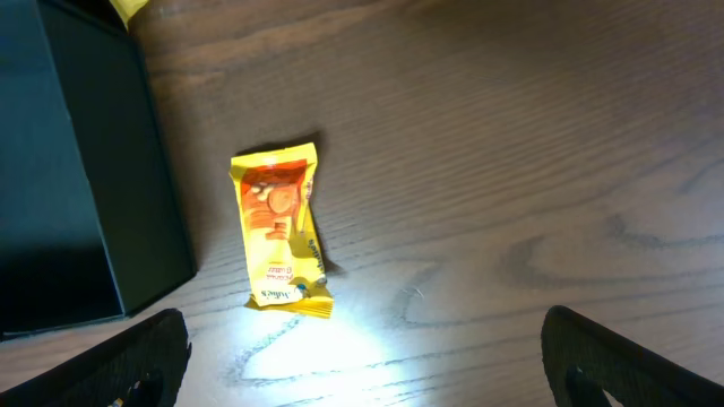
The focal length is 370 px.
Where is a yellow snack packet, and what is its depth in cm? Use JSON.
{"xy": [273, 174], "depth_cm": 25.1}
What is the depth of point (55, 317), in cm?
23.6
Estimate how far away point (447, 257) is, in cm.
27.3
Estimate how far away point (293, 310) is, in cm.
25.4
